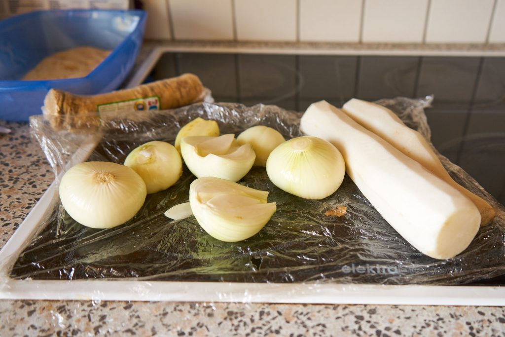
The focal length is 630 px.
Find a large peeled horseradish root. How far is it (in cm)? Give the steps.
Location: (399, 185)
Opposite edges: (308, 108), (467, 246)
Apparent size = √((467 - 308)² + (246 - 108)²) = 211 px
Physical size ≈ 18.0 cm
Distance = focal length · physical size / apparent size = 630 · 18.0 / 211 = 53.7 cm
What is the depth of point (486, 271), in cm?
52.3
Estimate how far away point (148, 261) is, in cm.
54.0
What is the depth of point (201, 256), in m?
0.54
